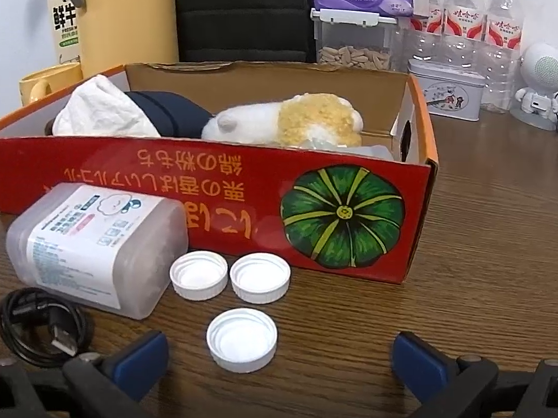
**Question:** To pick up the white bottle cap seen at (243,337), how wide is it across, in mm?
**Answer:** 30 mm.

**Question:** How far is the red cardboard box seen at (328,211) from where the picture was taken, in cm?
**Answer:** 18.1 cm.

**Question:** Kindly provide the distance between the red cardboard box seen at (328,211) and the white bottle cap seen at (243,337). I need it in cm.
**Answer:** 7.1 cm.

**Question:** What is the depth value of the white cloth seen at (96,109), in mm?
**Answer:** 213 mm.

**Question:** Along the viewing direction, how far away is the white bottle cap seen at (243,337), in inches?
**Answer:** 6.3 in.

